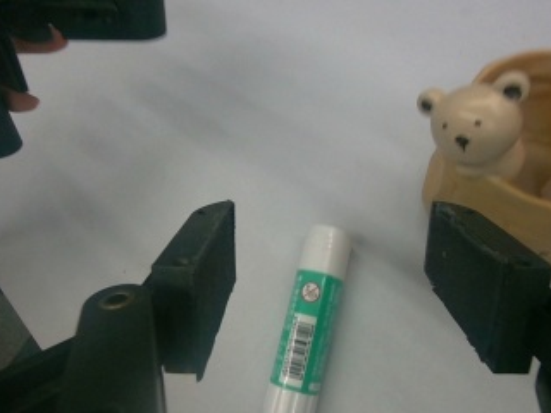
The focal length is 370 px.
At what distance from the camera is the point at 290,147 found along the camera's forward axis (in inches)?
9.83

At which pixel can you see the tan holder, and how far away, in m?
(526, 207), 0.123 m

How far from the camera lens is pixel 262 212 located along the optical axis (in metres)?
0.24

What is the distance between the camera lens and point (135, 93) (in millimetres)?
316

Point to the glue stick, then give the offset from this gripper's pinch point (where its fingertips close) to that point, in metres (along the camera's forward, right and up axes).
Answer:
(305, 324), offset (0.068, -0.001, -0.048)

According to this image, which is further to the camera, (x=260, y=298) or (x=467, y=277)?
(x=260, y=298)

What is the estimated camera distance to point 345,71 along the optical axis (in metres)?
0.26

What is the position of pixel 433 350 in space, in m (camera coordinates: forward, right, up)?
(0.179, 0.078, -0.071)

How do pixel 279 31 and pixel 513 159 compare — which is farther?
pixel 279 31

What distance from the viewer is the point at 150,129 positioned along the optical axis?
0.968ft

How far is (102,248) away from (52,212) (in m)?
0.06

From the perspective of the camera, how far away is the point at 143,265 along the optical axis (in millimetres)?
251

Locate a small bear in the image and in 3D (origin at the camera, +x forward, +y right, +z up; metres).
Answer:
[472, 124], at (0.112, 0.061, 0.025)

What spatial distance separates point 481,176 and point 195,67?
0.25 meters

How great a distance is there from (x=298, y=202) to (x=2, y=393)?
0.602 ft

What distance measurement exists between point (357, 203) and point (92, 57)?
28.7cm

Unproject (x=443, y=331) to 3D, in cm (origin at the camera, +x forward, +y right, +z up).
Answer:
(18.1, 8.4, -6.2)

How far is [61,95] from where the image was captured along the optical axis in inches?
13.56

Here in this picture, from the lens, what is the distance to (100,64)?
1.129ft

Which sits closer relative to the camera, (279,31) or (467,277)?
(467,277)
